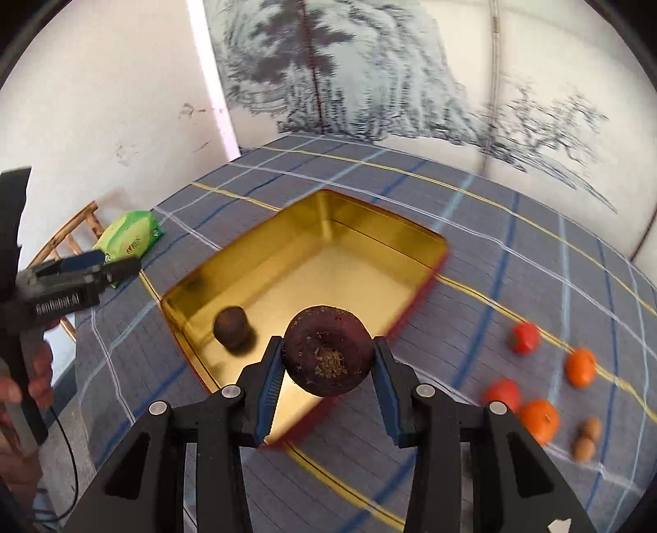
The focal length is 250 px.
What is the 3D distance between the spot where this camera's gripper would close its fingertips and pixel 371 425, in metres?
0.09

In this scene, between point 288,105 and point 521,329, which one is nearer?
point 521,329

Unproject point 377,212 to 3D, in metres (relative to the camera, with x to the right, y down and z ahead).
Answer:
(0.056, -0.073, 0.270)

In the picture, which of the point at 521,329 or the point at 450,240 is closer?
the point at 521,329

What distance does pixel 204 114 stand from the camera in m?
0.85

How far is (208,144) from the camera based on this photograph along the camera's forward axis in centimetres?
93.8

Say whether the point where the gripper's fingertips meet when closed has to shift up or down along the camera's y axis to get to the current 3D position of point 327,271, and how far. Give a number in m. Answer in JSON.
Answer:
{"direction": "up", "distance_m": 0.044}

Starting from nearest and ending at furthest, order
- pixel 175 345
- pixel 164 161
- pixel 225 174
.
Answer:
1. pixel 175 345
2. pixel 225 174
3. pixel 164 161

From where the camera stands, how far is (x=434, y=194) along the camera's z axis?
0.37 meters

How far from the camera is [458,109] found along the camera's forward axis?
438 millimetres

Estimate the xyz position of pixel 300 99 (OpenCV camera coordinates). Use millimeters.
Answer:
(-83, -567, 655)

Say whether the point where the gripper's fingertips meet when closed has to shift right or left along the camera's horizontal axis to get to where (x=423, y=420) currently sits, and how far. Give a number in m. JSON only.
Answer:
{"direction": "right", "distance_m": 0.028}

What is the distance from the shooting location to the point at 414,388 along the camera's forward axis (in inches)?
2.92

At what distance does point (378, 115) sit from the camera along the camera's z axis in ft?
1.87

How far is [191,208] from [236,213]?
0.12 m

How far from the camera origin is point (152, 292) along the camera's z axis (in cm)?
28.0

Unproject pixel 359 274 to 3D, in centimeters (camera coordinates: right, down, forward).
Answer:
(3.5, -0.4, 26.8)

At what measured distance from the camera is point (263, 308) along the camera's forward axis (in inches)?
9.82

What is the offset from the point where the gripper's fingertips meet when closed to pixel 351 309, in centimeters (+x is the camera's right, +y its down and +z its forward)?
(2.2, -0.7, 11.0)

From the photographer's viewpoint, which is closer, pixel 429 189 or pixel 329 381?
pixel 329 381

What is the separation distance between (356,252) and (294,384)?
0.537ft

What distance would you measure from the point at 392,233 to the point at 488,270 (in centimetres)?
12.5

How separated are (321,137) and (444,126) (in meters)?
0.33

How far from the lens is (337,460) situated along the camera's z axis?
148 millimetres

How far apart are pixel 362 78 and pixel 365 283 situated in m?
0.59

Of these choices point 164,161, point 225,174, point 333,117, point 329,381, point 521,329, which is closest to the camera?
point 329,381

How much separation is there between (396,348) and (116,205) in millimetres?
1115
